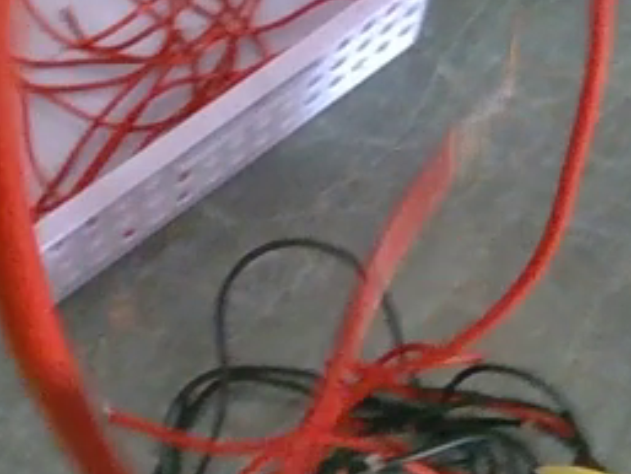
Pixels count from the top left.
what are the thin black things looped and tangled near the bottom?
black cables or cords
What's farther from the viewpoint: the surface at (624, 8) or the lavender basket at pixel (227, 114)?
The surface at (624, 8)
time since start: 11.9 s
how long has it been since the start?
it's been 11.9 seconds since the start.
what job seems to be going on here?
it looks like tangled cords are being sorted, with red ones going into the container.
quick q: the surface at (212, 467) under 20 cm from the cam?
No
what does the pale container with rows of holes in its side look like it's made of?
plastic, by the look of it
